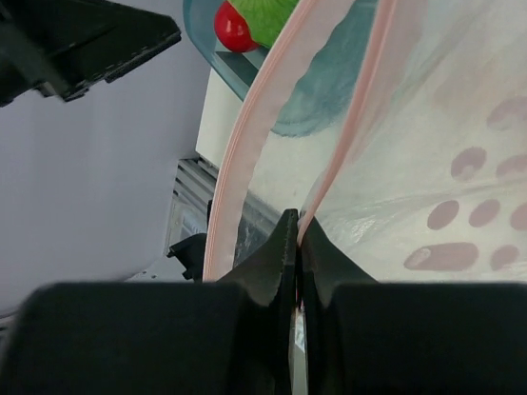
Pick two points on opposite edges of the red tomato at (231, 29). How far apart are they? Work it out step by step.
Physical size ≈ 6.8 cm
Opposite edges: (220, 7), (243, 51)
Size in the image = sqrt((243 - 220)^2 + (51 - 7)^2) = 50 px
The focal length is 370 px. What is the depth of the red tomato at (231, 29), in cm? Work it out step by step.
Distance = focal length * physical size / size in the image = 370 * 6.8 / 50 = 50.3 cm
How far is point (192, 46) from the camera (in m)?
0.701
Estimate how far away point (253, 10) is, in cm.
43.9
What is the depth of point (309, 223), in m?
0.126
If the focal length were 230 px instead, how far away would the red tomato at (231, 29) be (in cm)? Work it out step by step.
Distance = focal length * physical size / size in the image = 230 * 6.8 / 50 = 31.3 cm
